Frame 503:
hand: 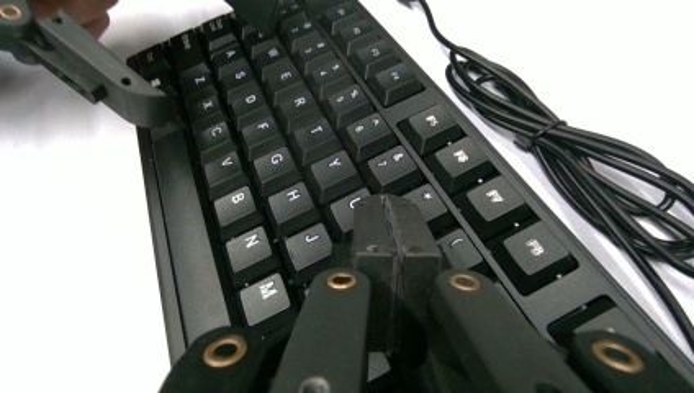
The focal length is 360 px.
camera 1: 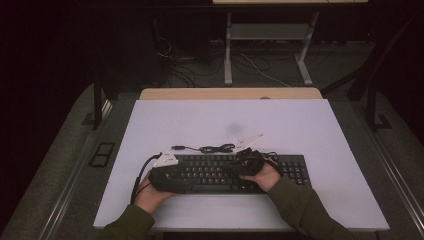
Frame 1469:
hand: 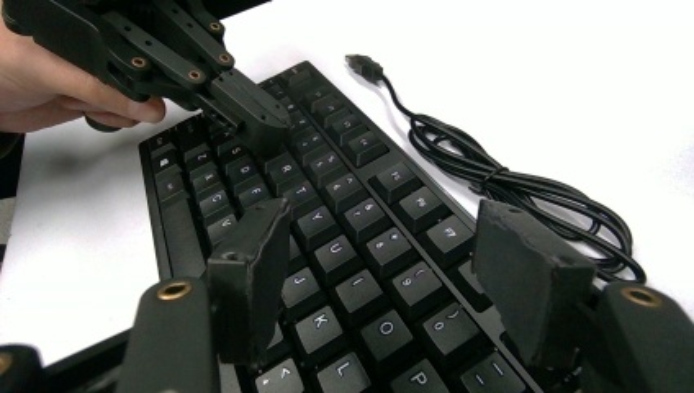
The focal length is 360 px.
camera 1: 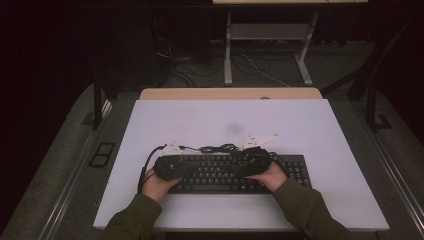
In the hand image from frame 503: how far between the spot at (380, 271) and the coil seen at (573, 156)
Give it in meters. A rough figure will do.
0.10
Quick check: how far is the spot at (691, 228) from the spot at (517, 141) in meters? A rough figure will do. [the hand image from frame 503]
0.06
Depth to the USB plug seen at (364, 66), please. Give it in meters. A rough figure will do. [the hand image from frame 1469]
0.25
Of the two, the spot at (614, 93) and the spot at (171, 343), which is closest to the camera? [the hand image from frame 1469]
spot at (171, 343)
